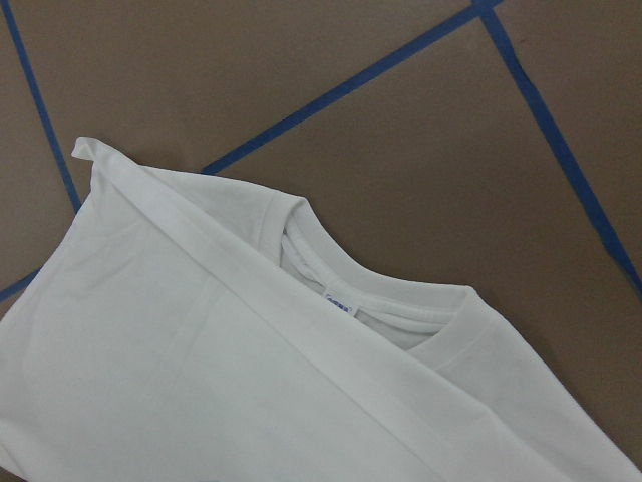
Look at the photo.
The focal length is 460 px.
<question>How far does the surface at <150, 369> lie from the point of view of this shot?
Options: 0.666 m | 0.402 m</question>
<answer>0.402 m</answer>
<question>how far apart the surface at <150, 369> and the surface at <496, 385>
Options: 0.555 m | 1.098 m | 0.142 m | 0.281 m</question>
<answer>0.281 m</answer>
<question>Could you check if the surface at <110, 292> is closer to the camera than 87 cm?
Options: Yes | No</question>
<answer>Yes</answer>
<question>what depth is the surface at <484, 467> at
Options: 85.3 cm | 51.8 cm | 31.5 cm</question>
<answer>31.5 cm</answer>
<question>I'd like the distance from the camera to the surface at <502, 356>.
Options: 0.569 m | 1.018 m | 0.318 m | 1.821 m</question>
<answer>0.318 m</answer>
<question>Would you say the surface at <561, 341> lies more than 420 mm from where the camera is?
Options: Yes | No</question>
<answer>No</answer>
